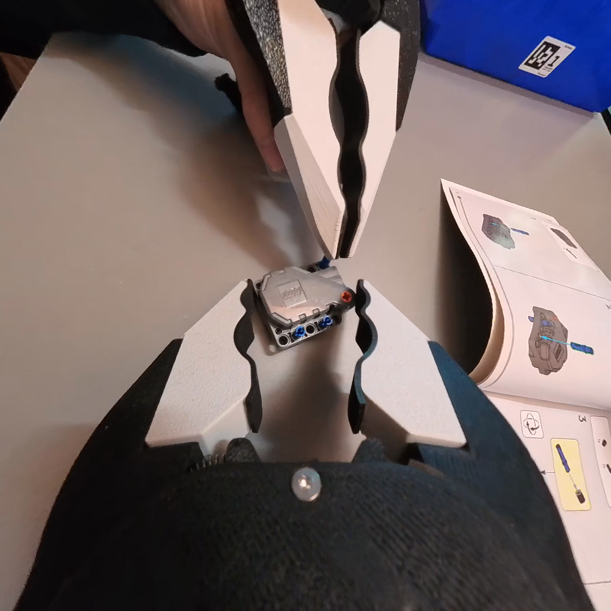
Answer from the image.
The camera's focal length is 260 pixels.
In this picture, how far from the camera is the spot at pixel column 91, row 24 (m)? 0.172
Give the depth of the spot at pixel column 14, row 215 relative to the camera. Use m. 0.136
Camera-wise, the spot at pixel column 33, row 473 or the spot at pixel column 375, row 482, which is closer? spot at pixel column 375, row 482
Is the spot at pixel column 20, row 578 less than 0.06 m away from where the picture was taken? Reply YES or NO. NO
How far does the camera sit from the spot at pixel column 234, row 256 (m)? 0.158
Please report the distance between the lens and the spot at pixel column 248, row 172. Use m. 0.180
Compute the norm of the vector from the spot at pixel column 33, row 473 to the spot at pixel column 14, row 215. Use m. 0.128
